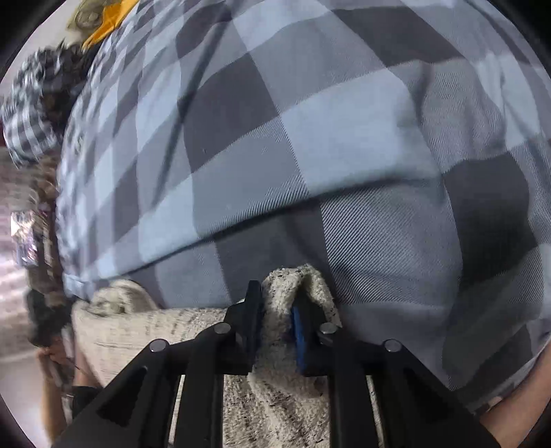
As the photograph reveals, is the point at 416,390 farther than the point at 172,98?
No

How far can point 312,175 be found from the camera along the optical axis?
11.0 centimetres

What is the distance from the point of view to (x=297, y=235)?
118mm

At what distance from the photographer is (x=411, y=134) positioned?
86 millimetres

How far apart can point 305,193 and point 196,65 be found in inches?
6.33

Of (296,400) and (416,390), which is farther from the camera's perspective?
(296,400)

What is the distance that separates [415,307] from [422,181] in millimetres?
70

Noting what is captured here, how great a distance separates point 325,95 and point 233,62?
0.274ft

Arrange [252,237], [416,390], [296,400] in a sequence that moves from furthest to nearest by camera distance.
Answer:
1. [252,237]
2. [296,400]
3. [416,390]

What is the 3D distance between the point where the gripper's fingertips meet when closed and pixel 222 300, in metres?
0.043

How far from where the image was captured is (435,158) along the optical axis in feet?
0.271

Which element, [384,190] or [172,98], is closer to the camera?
[384,190]

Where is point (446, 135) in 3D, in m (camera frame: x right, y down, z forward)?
(0.092, -0.053, 0.077)

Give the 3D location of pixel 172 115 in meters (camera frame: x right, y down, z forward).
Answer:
(-0.093, -0.106, 0.152)

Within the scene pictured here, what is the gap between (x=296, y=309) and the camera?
3.49 inches

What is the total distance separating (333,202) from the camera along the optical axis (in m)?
0.108

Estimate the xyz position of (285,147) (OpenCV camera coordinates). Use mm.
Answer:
(5, -50, 115)

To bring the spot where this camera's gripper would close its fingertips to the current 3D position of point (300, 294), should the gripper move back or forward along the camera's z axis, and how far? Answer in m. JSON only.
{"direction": "back", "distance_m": 0.033}

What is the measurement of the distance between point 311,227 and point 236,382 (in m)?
0.093

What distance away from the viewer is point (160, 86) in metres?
0.161

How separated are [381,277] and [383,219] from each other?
31 mm

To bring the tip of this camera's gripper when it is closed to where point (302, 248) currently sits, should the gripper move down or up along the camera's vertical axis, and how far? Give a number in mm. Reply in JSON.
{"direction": "up", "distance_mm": 29}

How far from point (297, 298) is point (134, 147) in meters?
0.225

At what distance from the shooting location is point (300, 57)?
10.4 centimetres

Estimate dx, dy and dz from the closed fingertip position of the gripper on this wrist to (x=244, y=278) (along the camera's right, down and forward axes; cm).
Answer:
(-2.1, -0.8, 0.4)

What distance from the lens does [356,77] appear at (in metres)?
0.093

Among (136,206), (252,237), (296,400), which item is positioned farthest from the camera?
(136,206)
